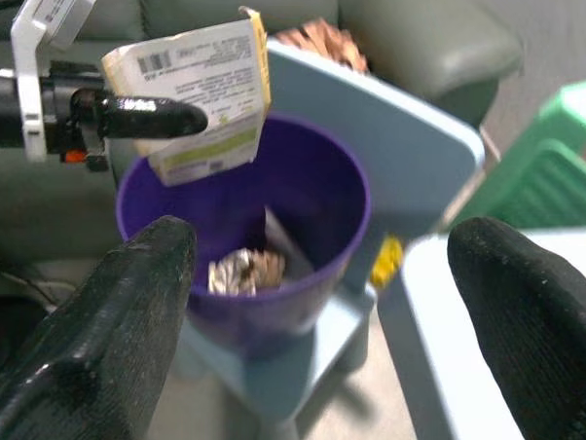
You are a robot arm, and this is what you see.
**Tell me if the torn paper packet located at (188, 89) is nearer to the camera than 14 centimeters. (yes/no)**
No.

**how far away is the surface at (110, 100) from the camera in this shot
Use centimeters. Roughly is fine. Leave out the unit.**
28

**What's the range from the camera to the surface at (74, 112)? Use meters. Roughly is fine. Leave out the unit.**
0.26

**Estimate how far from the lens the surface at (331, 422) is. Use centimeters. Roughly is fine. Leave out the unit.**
84

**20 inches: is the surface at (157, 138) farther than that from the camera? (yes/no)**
No.

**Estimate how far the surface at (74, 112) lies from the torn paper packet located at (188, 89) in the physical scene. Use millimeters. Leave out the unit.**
95

